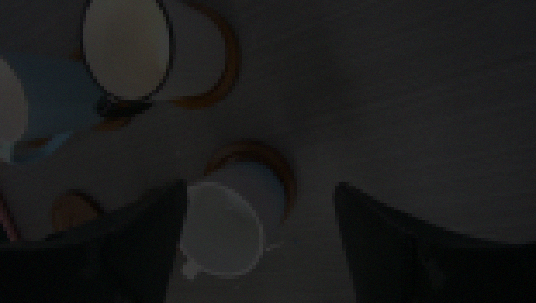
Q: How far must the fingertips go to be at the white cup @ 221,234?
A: ~15.2 cm
